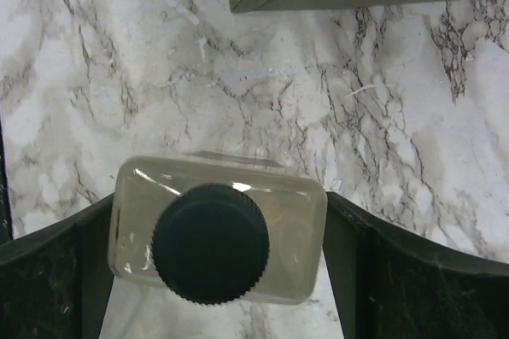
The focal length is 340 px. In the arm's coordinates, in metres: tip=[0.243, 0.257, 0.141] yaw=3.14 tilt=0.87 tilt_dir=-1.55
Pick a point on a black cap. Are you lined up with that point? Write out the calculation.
Black cap: at (210, 237)
Going straight down, the gripper lands at: (221, 197)
Gap right in the image ≈ 0.000 m
Gap up in the image ≈ -0.004 m
Image right, in the arm's axes = (cos(yaw), sin(yaw)) = (cos(3.14), sin(3.14)) = (-1.000, 0.002)
Image up, in the arm's axes = (-sin(yaw), cos(yaw)) = (-0.002, -1.000)
Move = gap right · image right + gap up · image up = 0.000 · (-1.000, 0.002) + (-0.004) · (-0.002, -1.000) = (0.000, 0.004) m
New position = tip + move = (0.243, 0.257) + (0.000, 0.004) = (0.243, 0.261) m
Length of the move = √(0.000² + 0.004²) = 0.004 m
Lined up (within 0.02 m)? 0.004 < 0.02, so yes
